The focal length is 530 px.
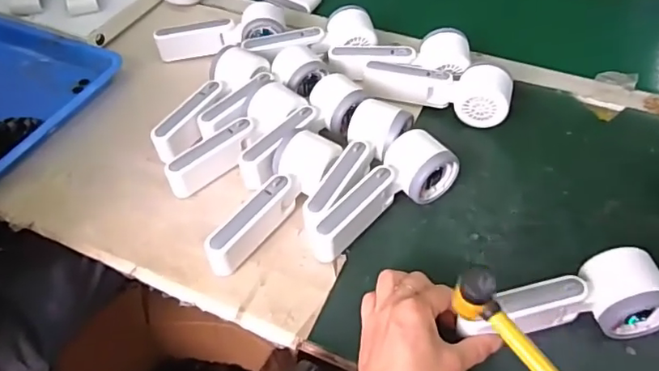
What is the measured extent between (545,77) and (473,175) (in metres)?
0.19

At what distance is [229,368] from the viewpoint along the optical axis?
1026 millimetres

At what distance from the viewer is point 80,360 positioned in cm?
79.2

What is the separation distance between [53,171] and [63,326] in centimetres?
22.0

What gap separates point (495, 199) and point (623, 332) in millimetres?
161

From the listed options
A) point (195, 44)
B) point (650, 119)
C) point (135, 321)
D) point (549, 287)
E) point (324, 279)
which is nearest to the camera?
point (549, 287)

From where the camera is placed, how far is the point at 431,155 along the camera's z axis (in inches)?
20.26

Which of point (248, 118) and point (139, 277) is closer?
point (139, 277)

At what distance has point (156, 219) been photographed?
0.53 metres

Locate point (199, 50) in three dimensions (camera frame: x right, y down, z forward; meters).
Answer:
(-0.170, -0.176, 0.686)

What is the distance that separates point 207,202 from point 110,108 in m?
0.20

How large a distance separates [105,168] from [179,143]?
9.1 centimetres

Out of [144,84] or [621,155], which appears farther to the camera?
[144,84]

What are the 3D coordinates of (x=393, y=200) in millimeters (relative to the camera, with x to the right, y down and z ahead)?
(63, 15, 532)

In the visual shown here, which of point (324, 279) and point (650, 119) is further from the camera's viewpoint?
point (650, 119)

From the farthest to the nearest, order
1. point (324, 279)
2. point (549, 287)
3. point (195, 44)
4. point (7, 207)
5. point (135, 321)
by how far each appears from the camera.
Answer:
point (135, 321) → point (195, 44) → point (7, 207) → point (324, 279) → point (549, 287)

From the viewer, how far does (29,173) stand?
57.1 cm

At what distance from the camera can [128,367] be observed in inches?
35.05

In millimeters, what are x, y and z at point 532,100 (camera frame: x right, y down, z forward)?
(237, -99, 627)

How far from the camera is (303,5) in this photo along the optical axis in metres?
0.77

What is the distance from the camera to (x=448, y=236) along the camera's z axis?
0.52 meters

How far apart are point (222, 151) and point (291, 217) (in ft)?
0.33

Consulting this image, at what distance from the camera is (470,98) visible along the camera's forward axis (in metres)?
0.59
